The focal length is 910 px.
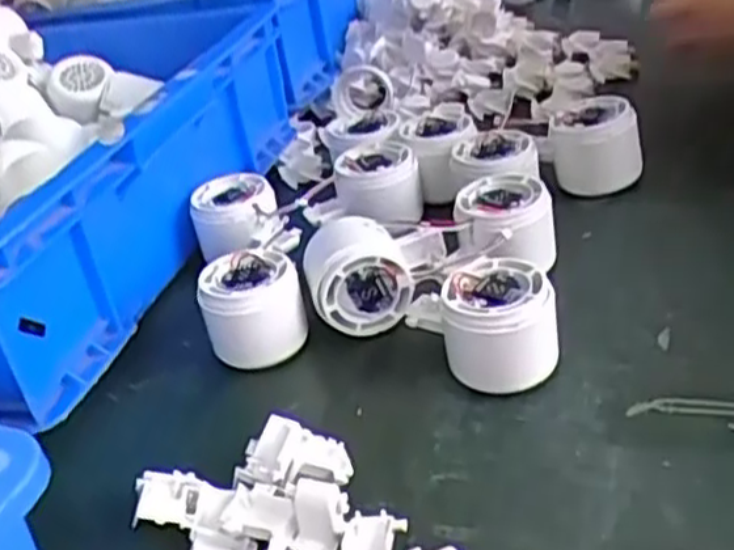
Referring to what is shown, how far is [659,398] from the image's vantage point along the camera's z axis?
17.87 inches

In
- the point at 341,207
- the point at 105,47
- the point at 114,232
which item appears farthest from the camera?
the point at 105,47

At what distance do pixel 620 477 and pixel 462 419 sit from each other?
0.285ft

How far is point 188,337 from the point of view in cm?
56.2

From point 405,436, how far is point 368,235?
0.442ft

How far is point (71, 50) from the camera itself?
2.581ft

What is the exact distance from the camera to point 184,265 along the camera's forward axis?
637mm

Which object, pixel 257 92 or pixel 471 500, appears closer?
pixel 471 500

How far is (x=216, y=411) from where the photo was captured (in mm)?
499

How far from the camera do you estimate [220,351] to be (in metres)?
0.528

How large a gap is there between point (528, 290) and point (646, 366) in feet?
0.257

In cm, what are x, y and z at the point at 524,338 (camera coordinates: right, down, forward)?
(7.8, 3.1, 45.2)

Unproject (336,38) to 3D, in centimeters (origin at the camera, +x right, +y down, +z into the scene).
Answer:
(-2.9, -21.9, 84.4)

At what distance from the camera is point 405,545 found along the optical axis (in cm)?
39.8

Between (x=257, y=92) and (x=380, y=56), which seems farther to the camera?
(x=380, y=56)

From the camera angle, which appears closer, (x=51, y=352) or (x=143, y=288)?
(x=51, y=352)

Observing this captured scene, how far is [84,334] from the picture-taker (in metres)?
0.532

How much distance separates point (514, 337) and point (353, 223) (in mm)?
136

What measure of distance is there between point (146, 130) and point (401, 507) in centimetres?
28.2

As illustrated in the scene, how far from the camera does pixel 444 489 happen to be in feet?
1.400

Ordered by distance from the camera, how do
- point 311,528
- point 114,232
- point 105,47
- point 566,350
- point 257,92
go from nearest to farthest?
point 311,528, point 566,350, point 114,232, point 257,92, point 105,47

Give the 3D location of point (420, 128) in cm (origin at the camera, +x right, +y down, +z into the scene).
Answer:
(3.8, -10.5, 65.4)

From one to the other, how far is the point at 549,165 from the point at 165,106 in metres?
0.260
